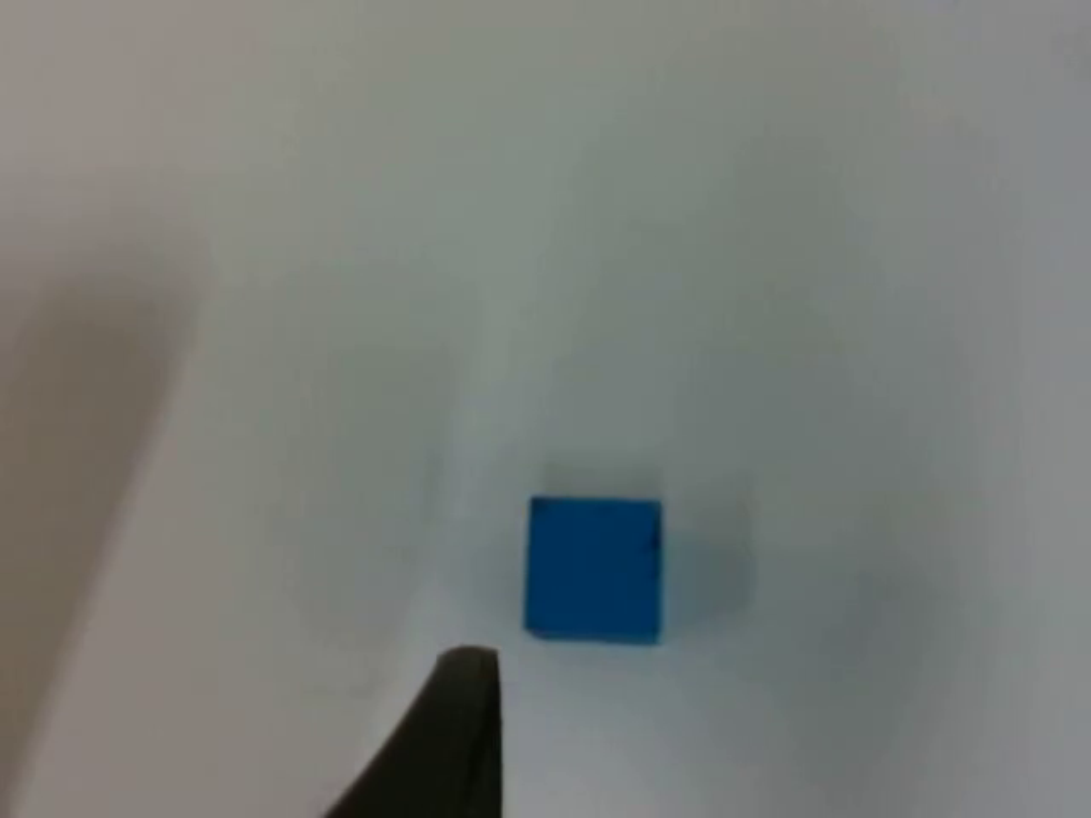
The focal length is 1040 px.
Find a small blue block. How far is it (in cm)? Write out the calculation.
Pixel: (597, 549)
Opposite edges: (592, 640), (596, 500)
Span in the image = √((596 − 592)² + (640 − 500)²) = 140 px
Physical span ≈ 5.0 cm
Distance = focal length × physical span / span in the image = 1040 × 5.0 / 140 = 37.1 cm
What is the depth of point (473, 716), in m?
0.098
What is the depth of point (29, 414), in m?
0.466
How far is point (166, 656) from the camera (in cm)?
42.8
